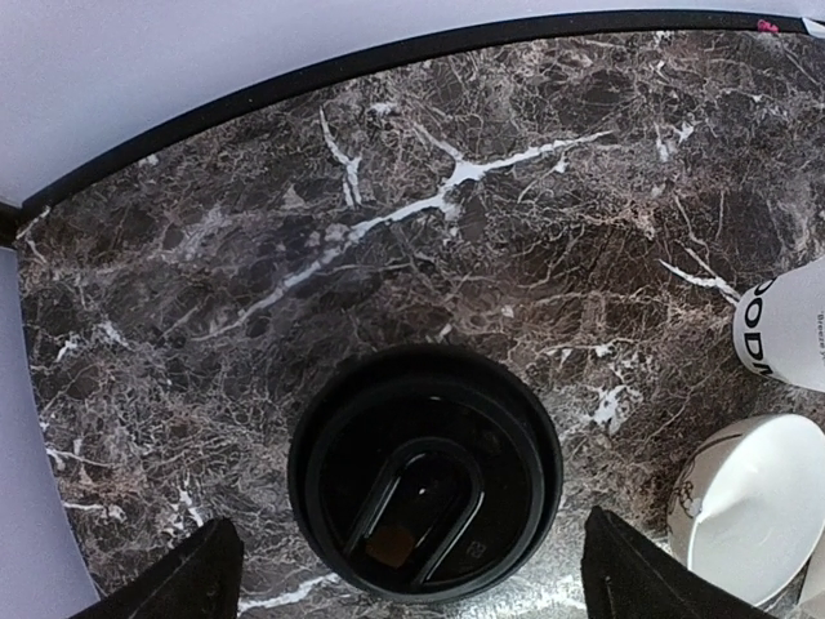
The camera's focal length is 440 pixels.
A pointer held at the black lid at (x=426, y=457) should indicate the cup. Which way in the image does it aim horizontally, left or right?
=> right
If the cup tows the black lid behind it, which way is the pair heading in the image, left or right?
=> right
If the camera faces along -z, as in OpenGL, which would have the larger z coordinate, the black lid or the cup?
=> the black lid
